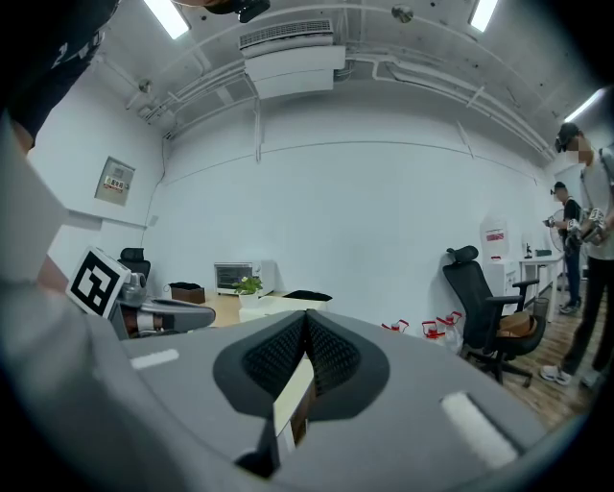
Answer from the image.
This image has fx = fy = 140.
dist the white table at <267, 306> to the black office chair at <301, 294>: 30.6 centimeters
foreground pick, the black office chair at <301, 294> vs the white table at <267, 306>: the white table
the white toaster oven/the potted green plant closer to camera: the potted green plant
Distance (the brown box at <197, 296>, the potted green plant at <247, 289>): 45.6 centimeters
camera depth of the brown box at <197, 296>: 71.9 centimeters
